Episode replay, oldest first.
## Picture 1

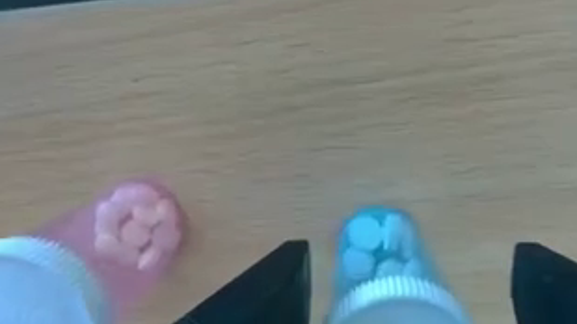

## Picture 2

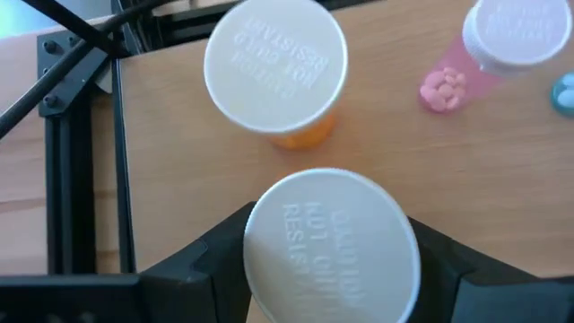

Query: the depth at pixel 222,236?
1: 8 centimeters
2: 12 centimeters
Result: 1
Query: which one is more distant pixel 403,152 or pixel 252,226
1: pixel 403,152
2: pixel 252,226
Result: 1
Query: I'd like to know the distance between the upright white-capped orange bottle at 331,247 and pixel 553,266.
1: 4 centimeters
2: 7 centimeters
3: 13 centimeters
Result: 3
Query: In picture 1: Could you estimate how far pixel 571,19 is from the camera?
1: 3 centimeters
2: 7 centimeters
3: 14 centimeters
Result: 3
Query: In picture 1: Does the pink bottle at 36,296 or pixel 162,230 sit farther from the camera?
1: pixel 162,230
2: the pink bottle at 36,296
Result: 1
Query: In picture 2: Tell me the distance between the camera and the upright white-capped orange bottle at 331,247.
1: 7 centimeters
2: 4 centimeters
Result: 1
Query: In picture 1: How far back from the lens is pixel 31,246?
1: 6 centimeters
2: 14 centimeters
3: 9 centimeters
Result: 3
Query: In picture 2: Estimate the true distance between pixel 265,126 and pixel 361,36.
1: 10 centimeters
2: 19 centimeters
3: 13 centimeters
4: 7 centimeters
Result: 1
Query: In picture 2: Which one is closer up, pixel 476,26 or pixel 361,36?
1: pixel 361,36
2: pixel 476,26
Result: 2
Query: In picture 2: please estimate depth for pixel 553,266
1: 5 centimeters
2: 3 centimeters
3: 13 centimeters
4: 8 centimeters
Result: 3
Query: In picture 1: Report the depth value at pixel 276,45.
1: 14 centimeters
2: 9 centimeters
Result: 1
